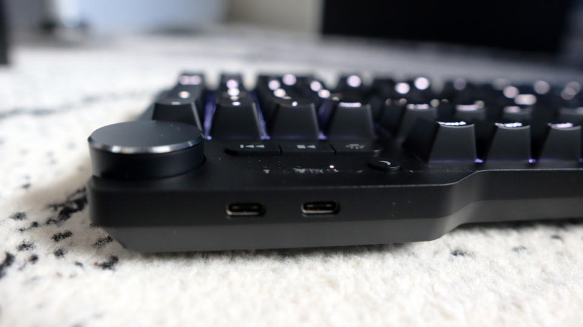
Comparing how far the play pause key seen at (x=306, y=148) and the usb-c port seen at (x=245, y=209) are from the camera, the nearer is the usb-c port.
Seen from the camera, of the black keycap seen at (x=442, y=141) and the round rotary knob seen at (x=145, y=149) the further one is the black keycap.
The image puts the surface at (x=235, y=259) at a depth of 5.2 inches.
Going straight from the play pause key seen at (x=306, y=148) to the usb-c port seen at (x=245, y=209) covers 1.2 inches.
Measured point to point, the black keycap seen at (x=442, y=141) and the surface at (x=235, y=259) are 2.5 inches apart.
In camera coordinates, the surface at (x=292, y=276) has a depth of 5.0 inches.
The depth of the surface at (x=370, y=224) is 5.3 inches.
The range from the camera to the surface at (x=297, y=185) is 5.1 inches.
